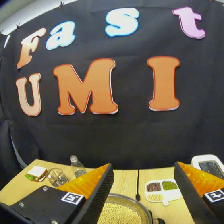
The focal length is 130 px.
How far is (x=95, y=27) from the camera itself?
0.495 metres

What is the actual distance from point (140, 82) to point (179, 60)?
210 millimetres

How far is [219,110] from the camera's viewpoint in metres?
0.473

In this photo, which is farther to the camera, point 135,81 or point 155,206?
point 135,81

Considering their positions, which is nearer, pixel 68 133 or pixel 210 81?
pixel 210 81

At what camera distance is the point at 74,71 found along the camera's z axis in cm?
57.4

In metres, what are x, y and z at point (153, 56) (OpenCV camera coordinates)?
(0.167, -0.272, 0.482)

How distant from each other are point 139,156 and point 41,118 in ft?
1.961

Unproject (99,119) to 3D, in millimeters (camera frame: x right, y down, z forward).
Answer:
(-61, 40, 612)

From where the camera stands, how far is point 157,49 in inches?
18.47

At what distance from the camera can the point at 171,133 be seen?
1.811 ft

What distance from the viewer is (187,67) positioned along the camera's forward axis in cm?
46.2

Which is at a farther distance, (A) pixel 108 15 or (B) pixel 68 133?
(B) pixel 68 133

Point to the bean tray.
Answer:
[162, 192]

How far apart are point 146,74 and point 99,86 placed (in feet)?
0.709

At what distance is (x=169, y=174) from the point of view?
509mm

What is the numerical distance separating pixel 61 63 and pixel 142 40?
41.0 cm

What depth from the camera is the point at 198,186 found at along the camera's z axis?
0.073 metres
